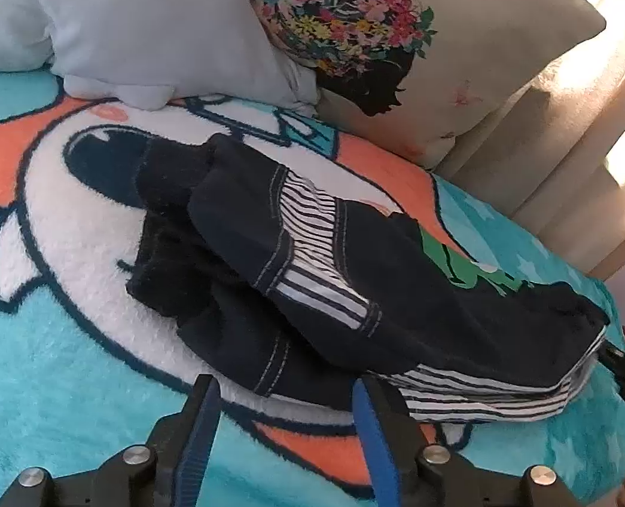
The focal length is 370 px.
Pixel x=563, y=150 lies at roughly 0.430 m from the camera.
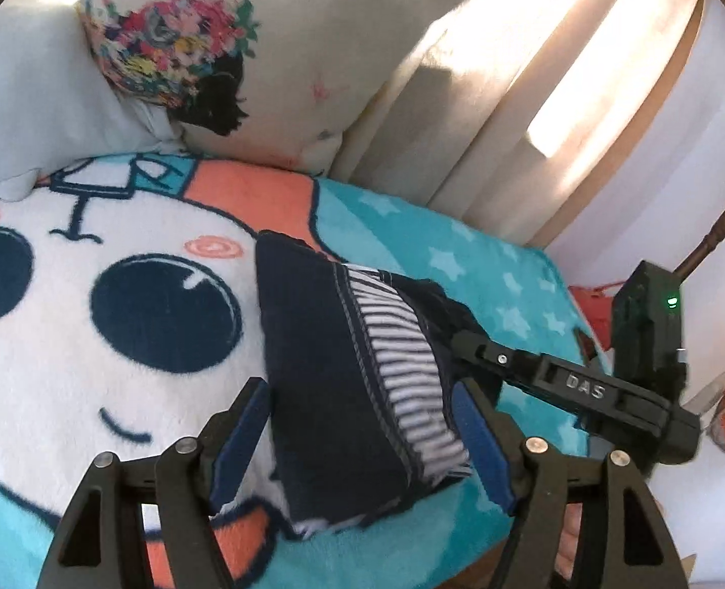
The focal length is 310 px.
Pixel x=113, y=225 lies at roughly 0.179 m from the camera.
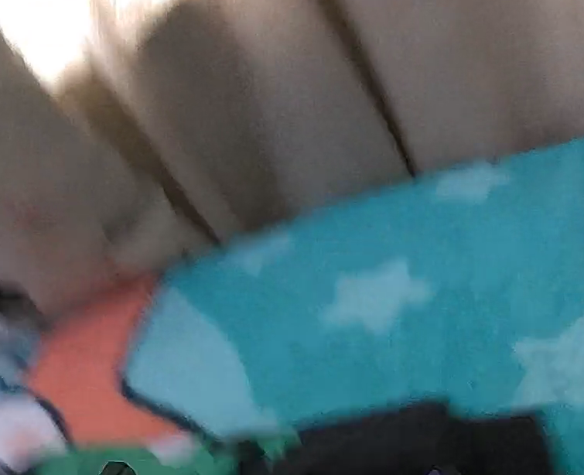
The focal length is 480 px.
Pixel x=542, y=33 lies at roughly 0.307 m from the camera.
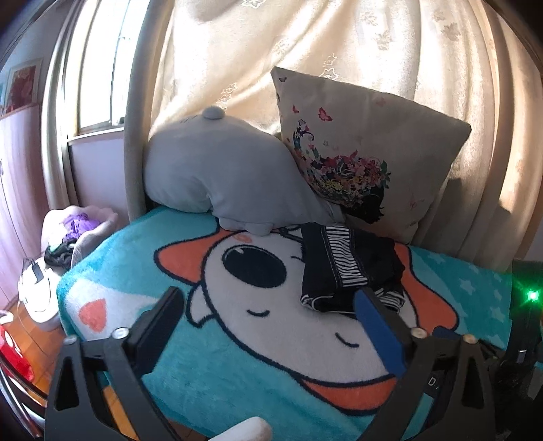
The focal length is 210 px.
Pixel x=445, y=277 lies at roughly 0.313 m from the camera.
